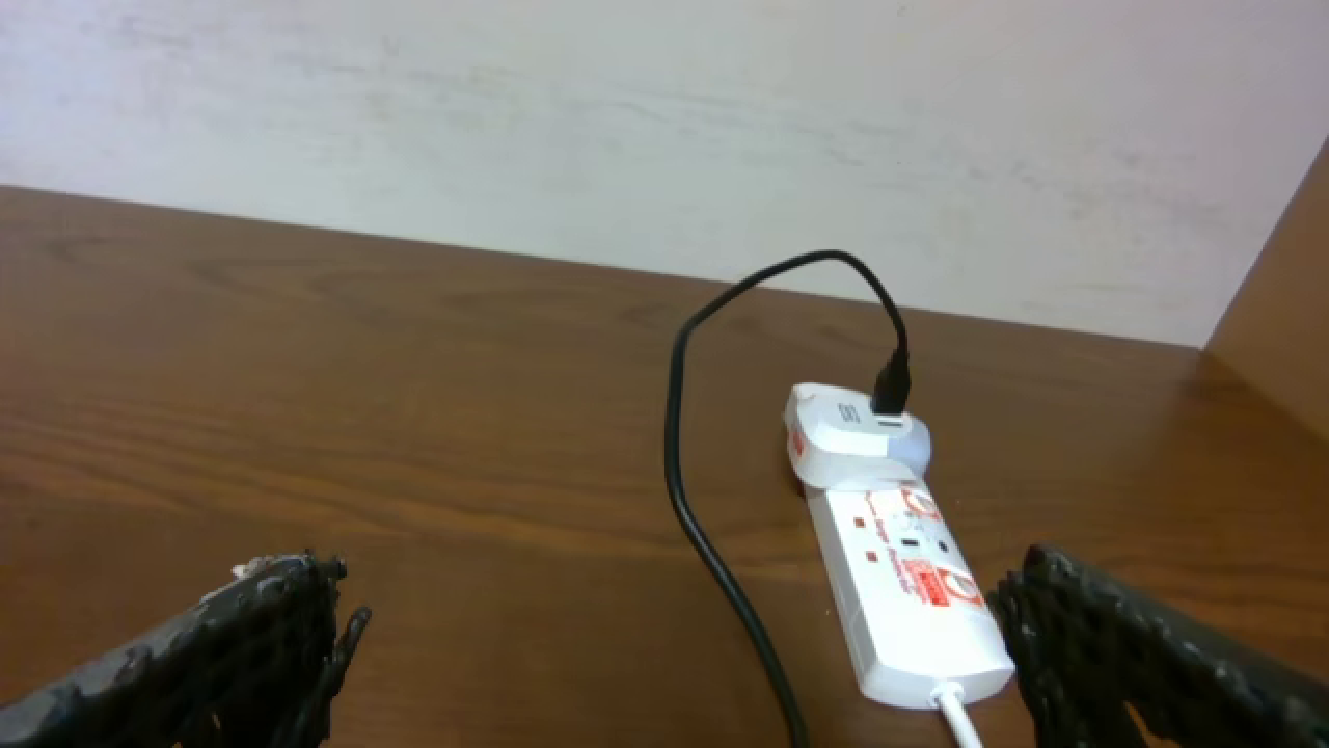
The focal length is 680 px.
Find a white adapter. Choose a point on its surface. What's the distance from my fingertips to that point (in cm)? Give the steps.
Where the fingertips would meet: pixel (656, 618), depth ≈ 9.5 cm
White adapter: pixel (929, 655), depth ≈ 26.2 cm
Forward = object depth - fingertip depth = 26.2 - 9.5 = 16.7 cm
Right of the fingertips ≈ 10.6 cm
Down from the fingertips ≈ 7.7 cm
Straight-line distance = sqrt(forward^2 + right^2 + down^2) = sqrt(16.7^2 + 10.6^2 + 7.7^2) = 21.2 cm
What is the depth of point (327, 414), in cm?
38.1
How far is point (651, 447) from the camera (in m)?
0.39
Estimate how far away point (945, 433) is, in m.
0.45
